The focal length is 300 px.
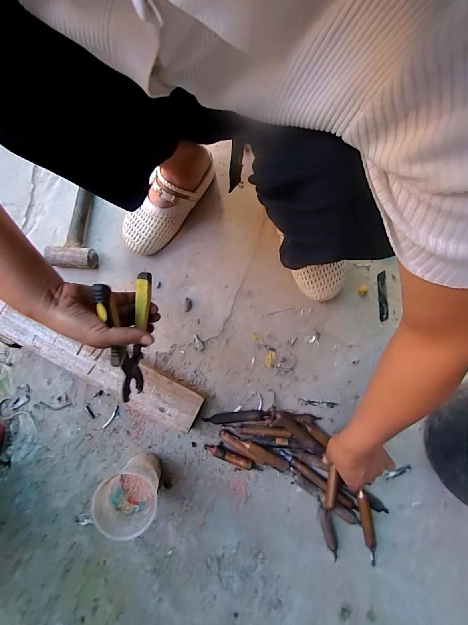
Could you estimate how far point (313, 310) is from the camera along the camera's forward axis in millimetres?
602

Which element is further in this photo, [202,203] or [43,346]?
[202,203]

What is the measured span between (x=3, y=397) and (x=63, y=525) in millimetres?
274

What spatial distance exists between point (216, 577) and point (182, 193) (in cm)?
68.8

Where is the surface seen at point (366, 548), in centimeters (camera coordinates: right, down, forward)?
(22.6, 40.2, 51.6)

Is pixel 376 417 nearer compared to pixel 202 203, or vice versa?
pixel 376 417

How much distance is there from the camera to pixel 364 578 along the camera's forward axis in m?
0.51

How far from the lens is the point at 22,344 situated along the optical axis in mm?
544

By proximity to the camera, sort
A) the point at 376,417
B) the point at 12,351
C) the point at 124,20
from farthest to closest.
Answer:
the point at 12,351 → the point at 376,417 → the point at 124,20

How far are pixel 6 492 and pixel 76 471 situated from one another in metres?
0.13

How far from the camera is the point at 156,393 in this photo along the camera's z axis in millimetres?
528

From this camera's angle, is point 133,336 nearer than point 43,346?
Yes

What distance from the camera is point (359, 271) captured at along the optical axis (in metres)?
0.61

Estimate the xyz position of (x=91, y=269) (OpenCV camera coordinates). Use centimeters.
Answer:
(-28.9, -8.7, 61.3)

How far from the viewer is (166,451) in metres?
0.56

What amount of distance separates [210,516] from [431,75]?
0.64 meters

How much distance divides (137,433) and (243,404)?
0.20 metres

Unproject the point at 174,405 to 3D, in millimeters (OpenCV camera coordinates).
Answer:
(-103, 161, 524)

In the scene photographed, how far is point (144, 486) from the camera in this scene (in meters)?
0.50

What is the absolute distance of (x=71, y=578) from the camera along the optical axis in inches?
20.26

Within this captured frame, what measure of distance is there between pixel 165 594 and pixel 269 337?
0.47 metres

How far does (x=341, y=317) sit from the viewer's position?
59.9 centimetres

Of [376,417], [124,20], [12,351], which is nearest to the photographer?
[124,20]
